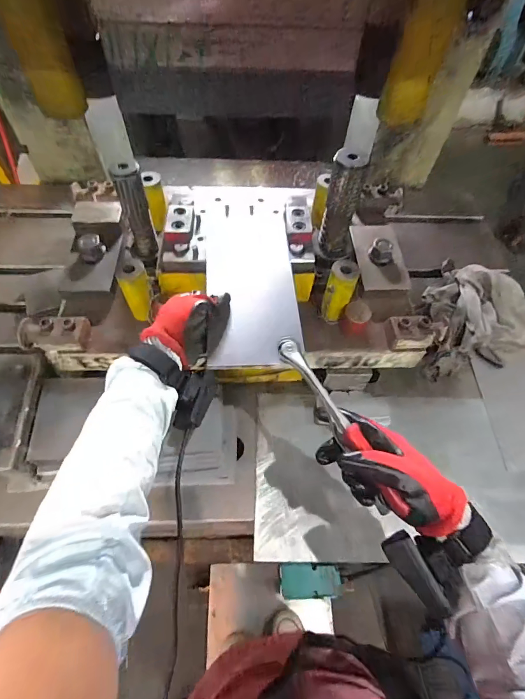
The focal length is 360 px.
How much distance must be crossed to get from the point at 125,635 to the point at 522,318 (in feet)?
2.695

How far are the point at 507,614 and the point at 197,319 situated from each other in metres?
0.404

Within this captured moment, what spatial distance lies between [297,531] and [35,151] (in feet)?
3.323

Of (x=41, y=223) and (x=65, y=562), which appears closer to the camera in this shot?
(x=65, y=562)

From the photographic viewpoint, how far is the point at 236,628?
3.837 feet

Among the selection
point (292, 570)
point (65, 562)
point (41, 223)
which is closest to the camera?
point (65, 562)

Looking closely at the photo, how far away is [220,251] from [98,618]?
1.435ft

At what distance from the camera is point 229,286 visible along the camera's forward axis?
498 millimetres

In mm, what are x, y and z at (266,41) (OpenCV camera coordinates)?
(4, -262, 309)

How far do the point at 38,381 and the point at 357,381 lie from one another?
0.489 metres

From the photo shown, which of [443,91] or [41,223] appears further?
[41,223]

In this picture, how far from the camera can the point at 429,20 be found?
260 millimetres

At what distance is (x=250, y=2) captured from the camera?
0.941 ft

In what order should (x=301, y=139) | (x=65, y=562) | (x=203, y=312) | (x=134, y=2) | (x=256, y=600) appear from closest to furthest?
1. (x=65, y=562)
2. (x=134, y=2)
3. (x=203, y=312)
4. (x=256, y=600)
5. (x=301, y=139)

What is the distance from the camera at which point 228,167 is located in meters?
1.338

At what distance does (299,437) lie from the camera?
611 millimetres

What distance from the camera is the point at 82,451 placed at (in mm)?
316

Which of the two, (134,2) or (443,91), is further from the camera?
(443,91)

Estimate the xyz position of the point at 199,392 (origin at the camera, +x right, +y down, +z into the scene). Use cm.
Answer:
(-7.0, 4.8, 40.4)

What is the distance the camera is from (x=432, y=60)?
282 mm

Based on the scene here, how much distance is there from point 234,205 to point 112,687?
1.891ft

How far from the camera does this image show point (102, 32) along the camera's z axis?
29.7 centimetres

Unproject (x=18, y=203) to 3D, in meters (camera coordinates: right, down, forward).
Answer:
(-0.609, -0.365, 0.910)
